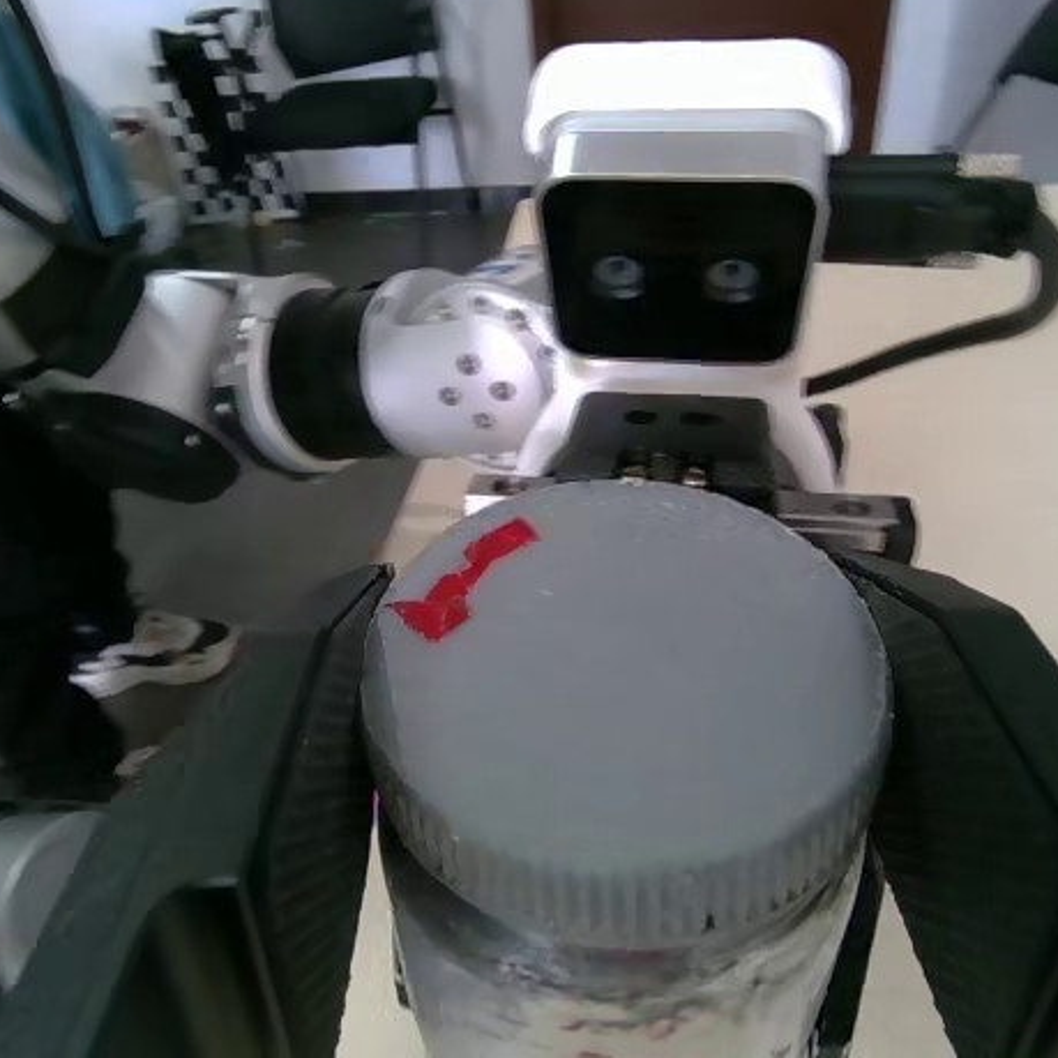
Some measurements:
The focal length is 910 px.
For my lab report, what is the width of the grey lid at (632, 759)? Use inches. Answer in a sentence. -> The breadth of the grey lid at (632, 759) is about 1.8 inches.
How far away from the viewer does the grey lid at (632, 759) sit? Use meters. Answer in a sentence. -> The grey lid at (632, 759) lies at roughly 0.073 meters from the camera.
